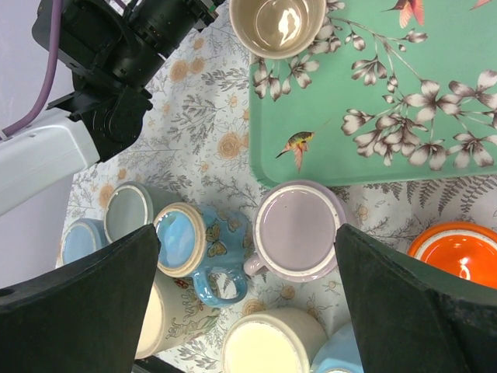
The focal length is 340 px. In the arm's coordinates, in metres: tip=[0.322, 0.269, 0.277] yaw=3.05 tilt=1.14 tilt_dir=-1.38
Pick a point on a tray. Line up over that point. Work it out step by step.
Tray: at (443, 78)
Going straight down, the gripper lands at: (373, 243)
Error right in the image ≈ 0.087 m
Error up in the image ≈ 0.175 m
Image right, in the arm's axes = (cos(yaw), sin(yaw)) = (cos(3.05), sin(3.05)) = (-0.996, 0.091)
Image up, in the arm's axes = (-sin(yaw), cos(yaw)) = (-0.091, -0.996)
Move = error right × image right + error up × image up = 0.087 × (-0.996, 0.091) + 0.175 × (-0.091, -0.996) = (-0.103, -0.166) m
Goal = tip + move = (0.322, 0.269) + (-0.103, -0.166) = (0.219, 0.103) m
Distance to move = √((-0.103)² + (-0.166)²) = 0.195 m
Lined up already (within 0.02 m)? 0.195 ≥ 0.02, so no
